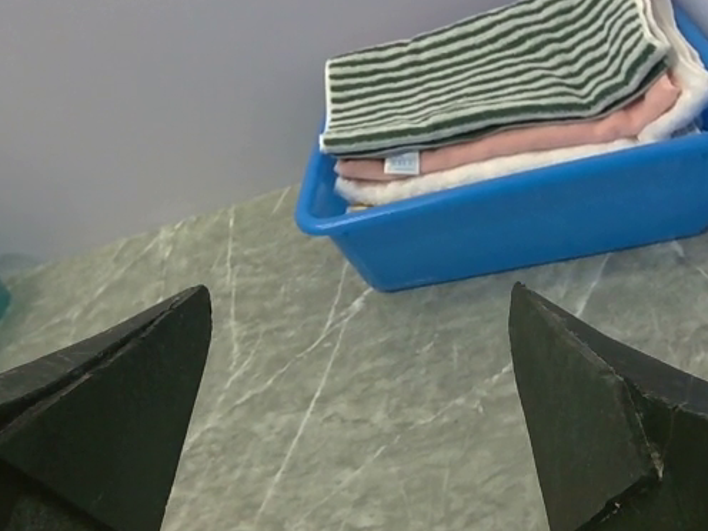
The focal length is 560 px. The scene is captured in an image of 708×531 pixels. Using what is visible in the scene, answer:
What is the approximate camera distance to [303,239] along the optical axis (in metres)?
0.71

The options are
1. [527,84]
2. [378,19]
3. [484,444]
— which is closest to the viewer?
[484,444]

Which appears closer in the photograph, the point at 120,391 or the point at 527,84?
the point at 120,391

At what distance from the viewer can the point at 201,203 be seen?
0.85 metres

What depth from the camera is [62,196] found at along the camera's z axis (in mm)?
837

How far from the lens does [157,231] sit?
0.86m

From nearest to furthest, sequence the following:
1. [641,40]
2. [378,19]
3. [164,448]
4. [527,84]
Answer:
[164,448] < [641,40] < [527,84] < [378,19]

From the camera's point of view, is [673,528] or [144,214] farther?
[144,214]

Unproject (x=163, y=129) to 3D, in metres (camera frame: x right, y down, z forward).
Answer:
(-0.258, -0.186, 0.760)

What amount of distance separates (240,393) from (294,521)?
0.503 ft

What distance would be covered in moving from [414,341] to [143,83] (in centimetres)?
48.3

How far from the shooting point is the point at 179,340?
0.421 feet

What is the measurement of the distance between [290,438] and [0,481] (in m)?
0.45

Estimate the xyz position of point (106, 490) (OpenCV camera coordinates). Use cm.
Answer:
(-4.1, 3.7, 9.7)

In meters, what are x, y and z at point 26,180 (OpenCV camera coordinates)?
(-0.474, -0.124, 0.819)

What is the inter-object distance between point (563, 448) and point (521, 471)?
334 mm

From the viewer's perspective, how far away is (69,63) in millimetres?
696

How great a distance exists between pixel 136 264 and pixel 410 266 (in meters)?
0.46

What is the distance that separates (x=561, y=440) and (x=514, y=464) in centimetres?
33.7

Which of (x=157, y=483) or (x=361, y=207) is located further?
(x=361, y=207)

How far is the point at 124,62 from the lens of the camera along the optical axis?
0.69 metres

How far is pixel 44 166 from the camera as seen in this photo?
801 mm

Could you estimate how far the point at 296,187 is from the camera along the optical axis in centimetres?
80.5
